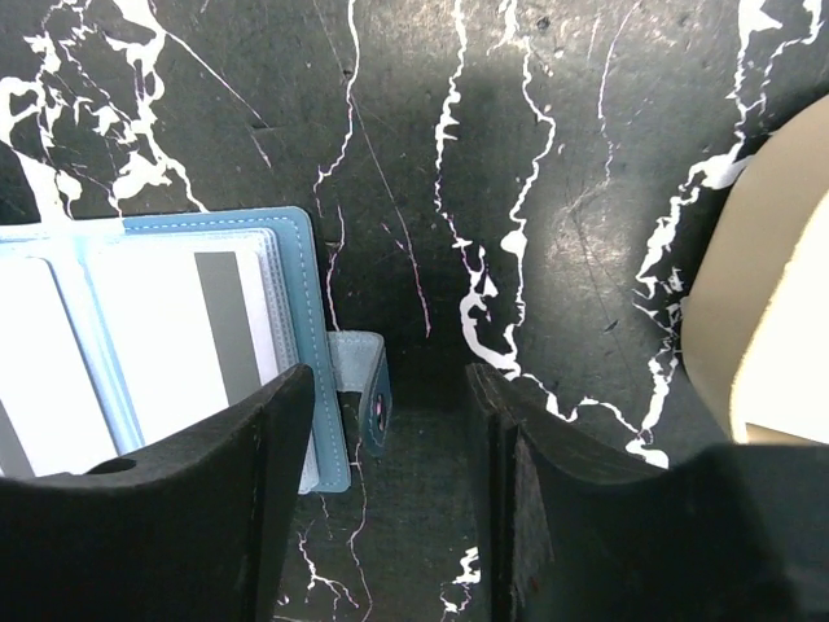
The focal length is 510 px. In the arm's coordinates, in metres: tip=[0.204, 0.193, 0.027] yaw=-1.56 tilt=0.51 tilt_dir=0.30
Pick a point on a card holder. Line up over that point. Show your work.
Card holder: pixel (191, 307)
Going straight down, the gripper lands at: (396, 350)
Offset right in the image: about -0.064 m
Offset up in the image: about 0.013 m
Image right, in the arm's axes = (cos(yaw), sin(yaw)) = (cos(-1.56), sin(-1.56)) = (0.011, -1.000)
Image up, in the arm's axes = (-sin(yaw), cos(yaw)) = (1.000, 0.011)
Move = offset right * image right + offset up * image up = -0.064 * (0.011, -1.000) + 0.013 * (1.000, 0.011) = (0.012, 0.064) m
Target = tip + move = (0.204, 0.193) + (0.012, 0.064) = (0.216, 0.257) m
Length of the move = sqrt(0.012^2 + 0.064^2) = 0.065 m
Already lined up (within 0.02 m)? 0.065 >= 0.02, so no
